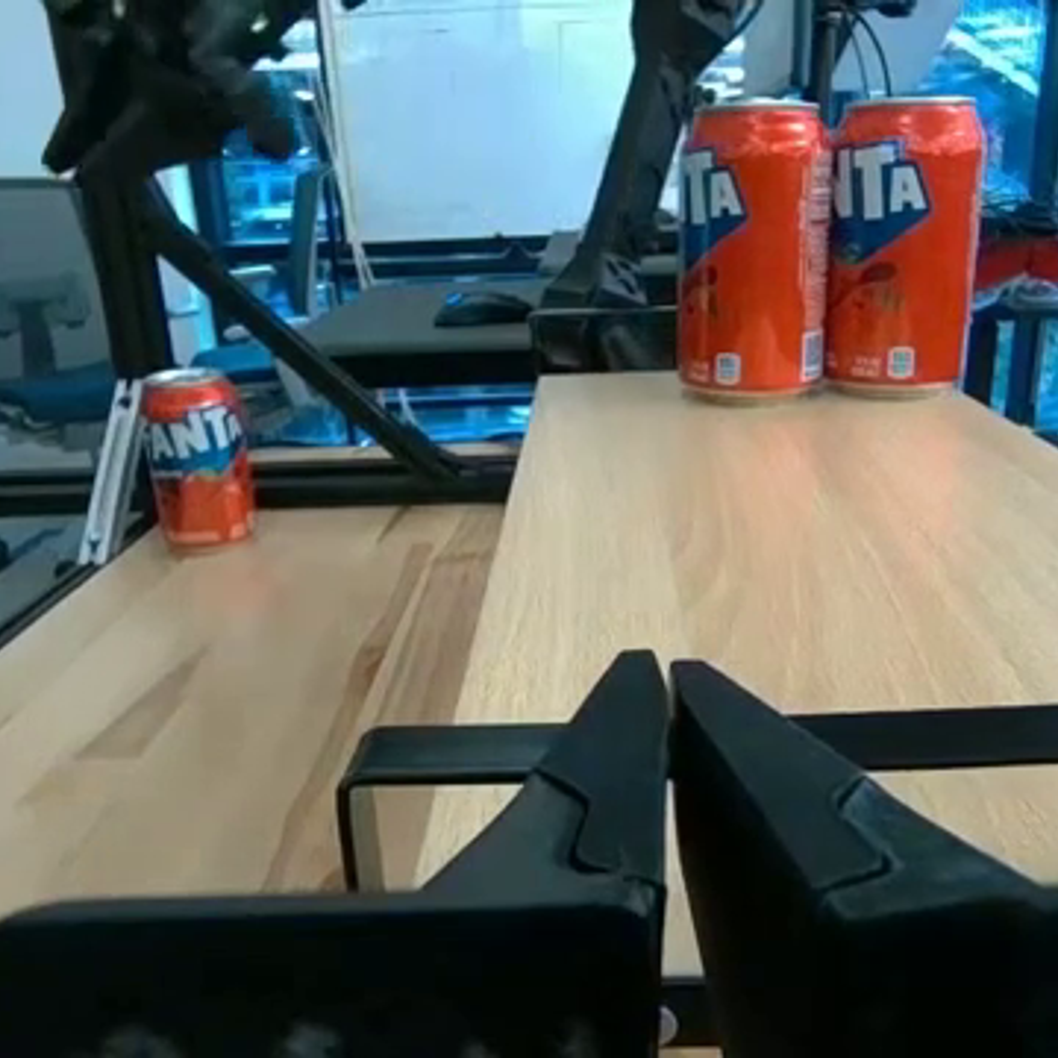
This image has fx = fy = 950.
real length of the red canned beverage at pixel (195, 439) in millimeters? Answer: roughly 129 mm
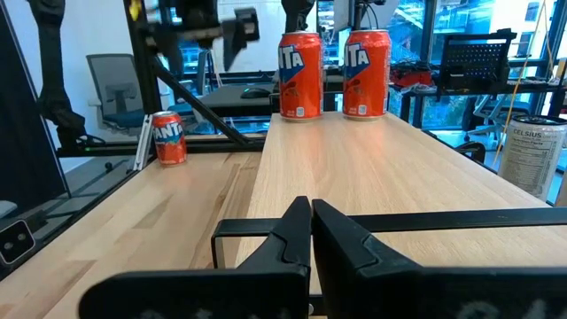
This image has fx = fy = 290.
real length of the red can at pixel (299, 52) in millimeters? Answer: roughly 121 mm
